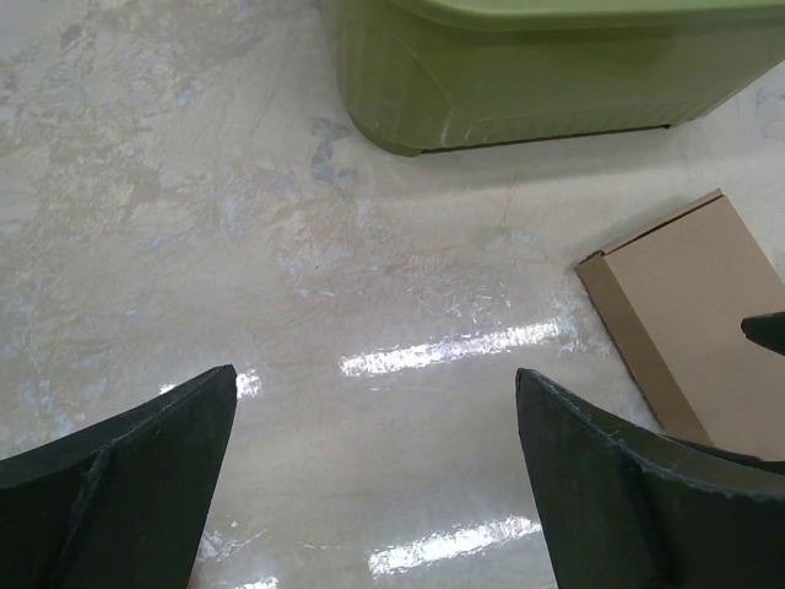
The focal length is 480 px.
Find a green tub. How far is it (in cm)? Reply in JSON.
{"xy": [439, 74], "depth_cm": 26.8}
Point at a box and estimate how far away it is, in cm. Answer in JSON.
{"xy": [675, 287], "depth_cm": 35.1}
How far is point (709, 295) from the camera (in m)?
0.355
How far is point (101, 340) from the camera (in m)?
0.309
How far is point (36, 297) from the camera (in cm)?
31.0
